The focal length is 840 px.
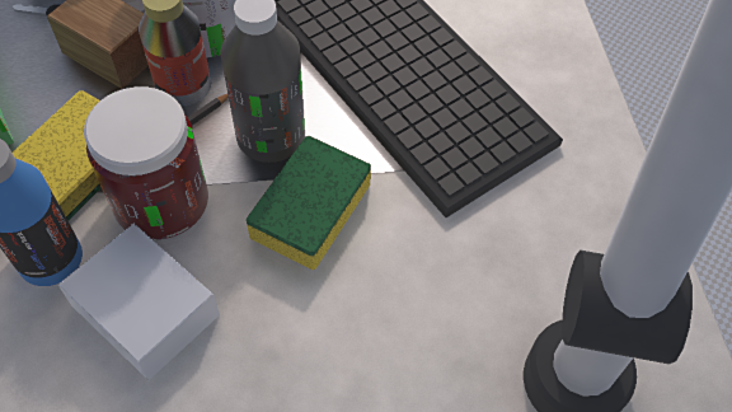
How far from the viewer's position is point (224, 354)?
63.5cm

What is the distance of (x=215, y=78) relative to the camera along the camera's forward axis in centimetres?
77.0

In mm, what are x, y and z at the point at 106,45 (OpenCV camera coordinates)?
(-221, -137, 722)

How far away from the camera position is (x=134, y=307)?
2.008ft

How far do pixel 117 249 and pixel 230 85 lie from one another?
0.492 ft

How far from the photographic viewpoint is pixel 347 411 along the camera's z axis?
614 mm

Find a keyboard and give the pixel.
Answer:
(384, 46)

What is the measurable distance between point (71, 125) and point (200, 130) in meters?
0.105

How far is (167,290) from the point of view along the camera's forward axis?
0.619 metres

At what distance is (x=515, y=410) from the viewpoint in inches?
24.28

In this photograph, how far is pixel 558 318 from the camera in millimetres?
655

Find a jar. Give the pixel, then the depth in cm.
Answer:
[146,162], 59.4 cm

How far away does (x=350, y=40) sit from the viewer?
30.58 inches

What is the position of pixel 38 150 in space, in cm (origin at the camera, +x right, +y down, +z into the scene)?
(-26.4, -4.5, 69.1)
